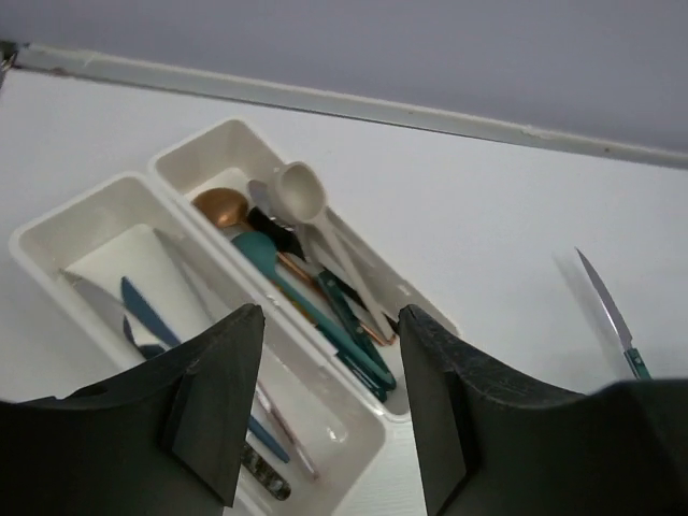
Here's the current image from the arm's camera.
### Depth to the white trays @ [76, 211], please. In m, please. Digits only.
0.285

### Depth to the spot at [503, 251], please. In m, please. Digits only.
0.464

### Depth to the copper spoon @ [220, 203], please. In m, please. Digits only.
0.364

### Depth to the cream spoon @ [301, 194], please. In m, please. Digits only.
0.330

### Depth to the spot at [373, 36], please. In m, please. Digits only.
0.441

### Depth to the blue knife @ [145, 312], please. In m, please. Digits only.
0.323

